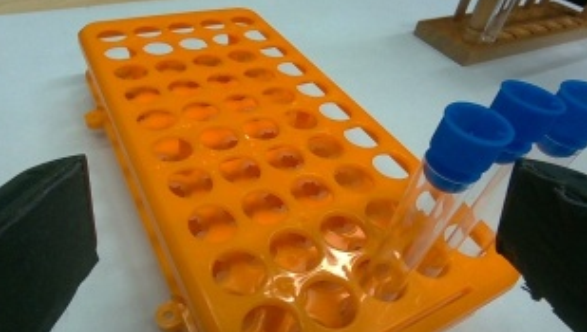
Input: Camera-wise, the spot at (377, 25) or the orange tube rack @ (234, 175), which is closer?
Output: the orange tube rack @ (234, 175)
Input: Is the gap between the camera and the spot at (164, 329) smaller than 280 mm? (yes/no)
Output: yes
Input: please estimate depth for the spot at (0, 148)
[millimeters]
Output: about 221 mm
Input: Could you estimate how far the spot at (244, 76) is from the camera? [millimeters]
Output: about 230 mm
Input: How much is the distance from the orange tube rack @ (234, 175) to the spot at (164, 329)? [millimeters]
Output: about 68 mm
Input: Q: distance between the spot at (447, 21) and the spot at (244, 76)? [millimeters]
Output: about 288 mm
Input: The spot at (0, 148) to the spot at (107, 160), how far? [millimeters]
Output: about 61 mm
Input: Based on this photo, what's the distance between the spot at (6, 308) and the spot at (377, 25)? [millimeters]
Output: about 430 mm
